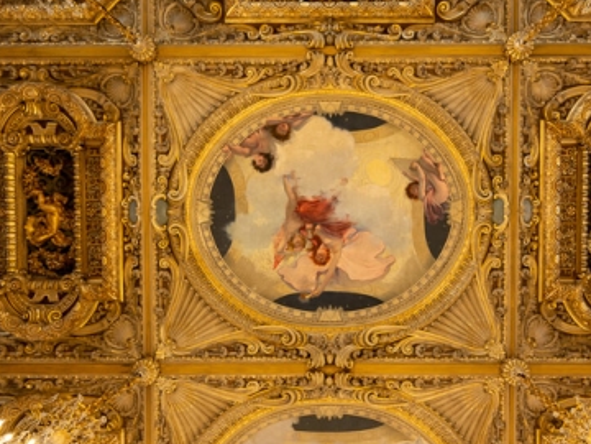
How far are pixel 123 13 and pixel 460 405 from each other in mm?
7041

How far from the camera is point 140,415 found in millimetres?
9778

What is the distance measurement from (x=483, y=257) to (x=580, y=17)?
3.41 meters

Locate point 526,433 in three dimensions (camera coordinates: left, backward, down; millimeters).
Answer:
(-3195, -9431, 2911)

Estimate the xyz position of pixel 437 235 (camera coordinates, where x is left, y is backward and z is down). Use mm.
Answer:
(-1952, -9325, 188)

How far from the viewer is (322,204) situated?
30.5ft

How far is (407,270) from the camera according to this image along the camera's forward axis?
371 inches

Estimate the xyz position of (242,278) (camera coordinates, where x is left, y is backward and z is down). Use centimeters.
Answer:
(72, -959, 78)

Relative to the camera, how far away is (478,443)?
9.54 m

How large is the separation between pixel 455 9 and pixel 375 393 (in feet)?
17.5

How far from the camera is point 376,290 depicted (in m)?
9.49

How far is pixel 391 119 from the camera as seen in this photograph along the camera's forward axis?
915cm

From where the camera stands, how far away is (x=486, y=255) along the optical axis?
9.32m

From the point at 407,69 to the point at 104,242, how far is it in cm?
472

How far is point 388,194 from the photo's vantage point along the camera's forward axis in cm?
928

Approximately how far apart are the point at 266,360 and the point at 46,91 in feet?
15.3

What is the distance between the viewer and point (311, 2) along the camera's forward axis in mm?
8978

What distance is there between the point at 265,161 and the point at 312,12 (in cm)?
208
